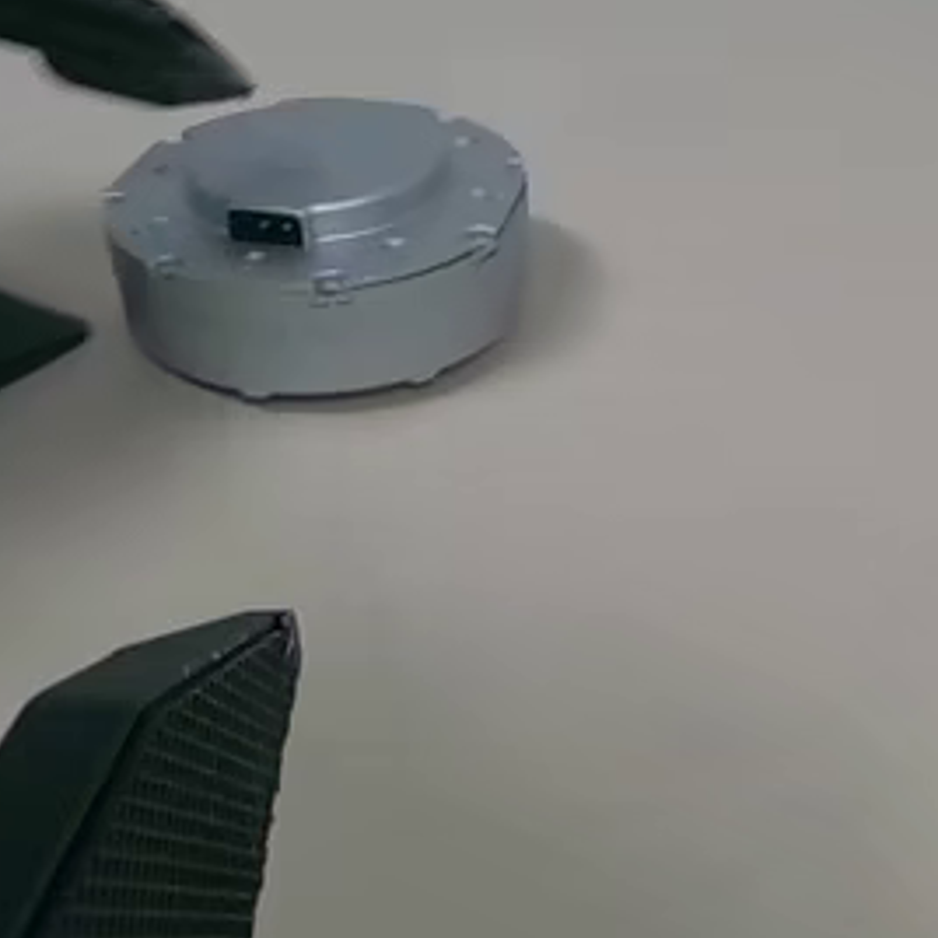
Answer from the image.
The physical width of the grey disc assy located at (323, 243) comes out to 8.3 centimeters.
